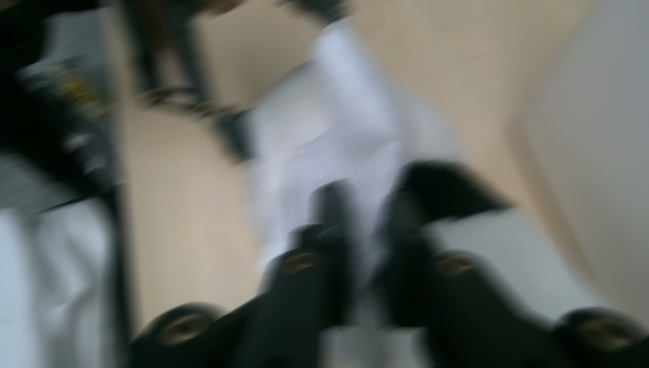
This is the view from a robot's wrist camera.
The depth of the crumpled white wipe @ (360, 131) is 0.09 meters.
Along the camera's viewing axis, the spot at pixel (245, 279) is 0.24 meters out.
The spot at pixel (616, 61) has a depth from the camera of 0.16 meters.
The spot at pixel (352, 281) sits 0.09 meters from the camera.
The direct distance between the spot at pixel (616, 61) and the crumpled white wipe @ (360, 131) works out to 0.16 meters.
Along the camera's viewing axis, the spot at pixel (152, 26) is 0.15 meters out.
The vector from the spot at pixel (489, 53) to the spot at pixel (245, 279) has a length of 0.29 meters.
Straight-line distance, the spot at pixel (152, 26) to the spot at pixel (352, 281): 0.14 meters.
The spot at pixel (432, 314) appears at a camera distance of 0.07 meters.
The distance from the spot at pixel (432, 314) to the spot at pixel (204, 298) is 0.20 meters.
